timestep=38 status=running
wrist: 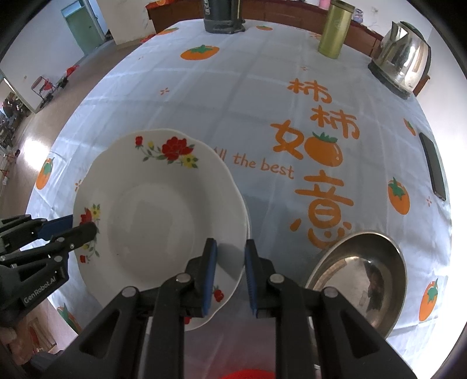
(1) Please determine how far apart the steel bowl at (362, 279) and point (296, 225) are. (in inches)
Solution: About 4.0 in, straight-line.
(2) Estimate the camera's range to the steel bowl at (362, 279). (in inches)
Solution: Estimated at 5.4 in.
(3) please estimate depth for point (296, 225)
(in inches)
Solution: Its depth is about 7.1 in.
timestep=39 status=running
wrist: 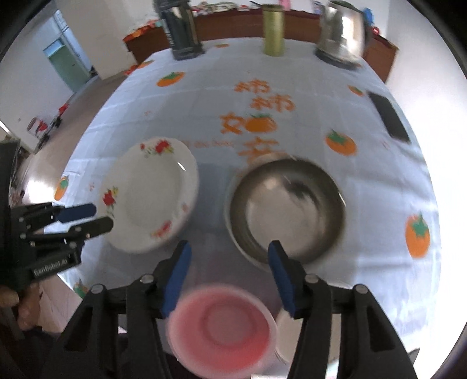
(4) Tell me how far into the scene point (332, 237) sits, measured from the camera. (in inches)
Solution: 6.3 in from the camera.
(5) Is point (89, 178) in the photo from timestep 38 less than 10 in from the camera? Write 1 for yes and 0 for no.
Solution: 1
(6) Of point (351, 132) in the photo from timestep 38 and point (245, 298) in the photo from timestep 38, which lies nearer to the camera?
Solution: Pretty sure it's point (245, 298) in the photo from timestep 38.
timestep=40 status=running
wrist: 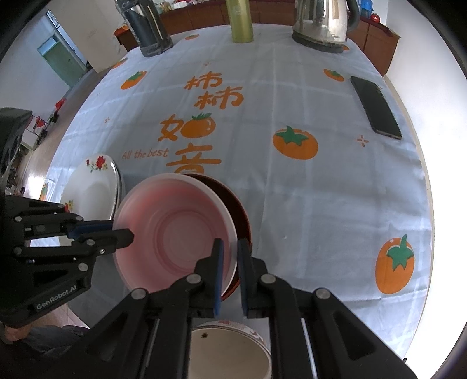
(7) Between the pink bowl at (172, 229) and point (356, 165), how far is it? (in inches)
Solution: Best guess: 9.9 in.
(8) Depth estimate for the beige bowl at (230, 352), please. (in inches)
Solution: Roughly 6.2 in from the viewpoint.
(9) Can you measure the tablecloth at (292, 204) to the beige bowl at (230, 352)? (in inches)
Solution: It comes to 7.8 in.
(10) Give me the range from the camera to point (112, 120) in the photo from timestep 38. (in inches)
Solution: Somewhere near 9.9 in.
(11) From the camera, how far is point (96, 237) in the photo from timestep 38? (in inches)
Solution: The camera is 5.7 in from point (96, 237) in the photo from timestep 38.
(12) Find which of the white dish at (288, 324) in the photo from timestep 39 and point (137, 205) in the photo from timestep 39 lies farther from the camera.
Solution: Point (137, 205) in the photo from timestep 39, I'd say.
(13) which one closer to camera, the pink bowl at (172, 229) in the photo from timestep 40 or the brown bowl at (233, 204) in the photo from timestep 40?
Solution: That would be the brown bowl.
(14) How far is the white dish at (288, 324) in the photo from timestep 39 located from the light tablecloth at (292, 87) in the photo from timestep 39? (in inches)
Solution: Close to 17.4 in.
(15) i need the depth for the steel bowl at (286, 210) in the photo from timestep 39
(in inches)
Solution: About 7.9 in.
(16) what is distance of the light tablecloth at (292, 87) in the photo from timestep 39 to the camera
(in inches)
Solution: About 13.0 in from the camera.
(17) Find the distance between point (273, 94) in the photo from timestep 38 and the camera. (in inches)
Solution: Depth: 9.5 in.
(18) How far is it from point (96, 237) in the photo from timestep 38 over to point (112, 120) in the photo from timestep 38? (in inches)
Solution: Estimated: 8.8 in.
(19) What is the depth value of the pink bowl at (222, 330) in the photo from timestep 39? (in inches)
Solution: Depth: 7.2 in.
